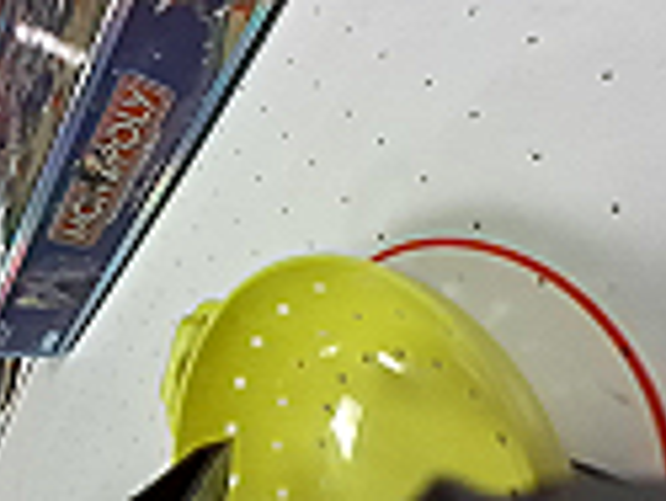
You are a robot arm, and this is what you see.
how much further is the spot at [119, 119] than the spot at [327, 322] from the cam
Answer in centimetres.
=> 8.2
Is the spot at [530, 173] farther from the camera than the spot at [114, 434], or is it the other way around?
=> spot at [114, 434]
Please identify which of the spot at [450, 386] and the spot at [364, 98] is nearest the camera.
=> spot at [450, 386]
